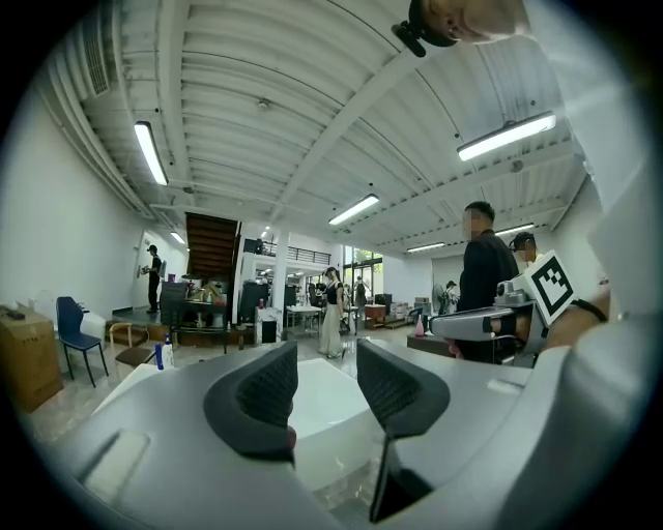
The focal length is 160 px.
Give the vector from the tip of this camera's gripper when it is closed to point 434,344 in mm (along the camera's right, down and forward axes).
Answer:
(920, 668, 1054)

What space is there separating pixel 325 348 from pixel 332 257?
9.199ft

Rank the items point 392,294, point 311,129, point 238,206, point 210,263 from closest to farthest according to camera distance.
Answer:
point 311,129 < point 238,206 < point 210,263 < point 392,294

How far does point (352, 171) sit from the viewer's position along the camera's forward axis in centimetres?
200.9

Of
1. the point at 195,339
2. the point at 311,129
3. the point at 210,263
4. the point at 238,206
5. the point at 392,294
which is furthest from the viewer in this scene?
the point at 392,294

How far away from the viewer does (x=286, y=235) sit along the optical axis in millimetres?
3516

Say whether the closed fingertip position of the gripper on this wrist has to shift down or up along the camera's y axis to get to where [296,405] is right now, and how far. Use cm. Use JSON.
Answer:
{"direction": "down", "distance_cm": 70.5}

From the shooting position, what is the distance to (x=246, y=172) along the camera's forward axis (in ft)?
6.420

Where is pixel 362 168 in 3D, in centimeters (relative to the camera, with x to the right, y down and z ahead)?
(42.5, -132.9, 193.7)

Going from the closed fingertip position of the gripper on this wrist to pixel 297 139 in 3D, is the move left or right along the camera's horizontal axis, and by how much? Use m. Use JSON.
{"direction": "left", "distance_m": 0.391}

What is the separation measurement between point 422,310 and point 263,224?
553.7 centimetres

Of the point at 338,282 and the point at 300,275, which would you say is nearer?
the point at 338,282

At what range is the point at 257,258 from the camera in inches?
158.55

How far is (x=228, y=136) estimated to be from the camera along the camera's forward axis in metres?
1.300

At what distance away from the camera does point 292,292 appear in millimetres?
3657

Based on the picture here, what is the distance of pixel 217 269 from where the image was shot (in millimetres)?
3562

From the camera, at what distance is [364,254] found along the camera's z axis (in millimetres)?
5142

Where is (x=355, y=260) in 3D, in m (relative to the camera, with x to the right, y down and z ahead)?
(0.801, -0.127, 5.038)

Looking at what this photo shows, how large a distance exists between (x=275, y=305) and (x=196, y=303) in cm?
149.4

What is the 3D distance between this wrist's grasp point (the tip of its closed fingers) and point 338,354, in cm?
294.8

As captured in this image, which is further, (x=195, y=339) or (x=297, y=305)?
(x=297, y=305)

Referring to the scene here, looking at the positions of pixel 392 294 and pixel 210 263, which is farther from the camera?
pixel 392 294

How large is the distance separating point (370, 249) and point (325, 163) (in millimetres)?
3368

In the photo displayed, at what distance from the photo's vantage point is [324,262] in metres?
4.700

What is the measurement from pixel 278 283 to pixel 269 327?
37.53 inches

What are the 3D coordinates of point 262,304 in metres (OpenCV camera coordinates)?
(-1.379, 0.819, 2.939)

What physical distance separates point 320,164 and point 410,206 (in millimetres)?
1793
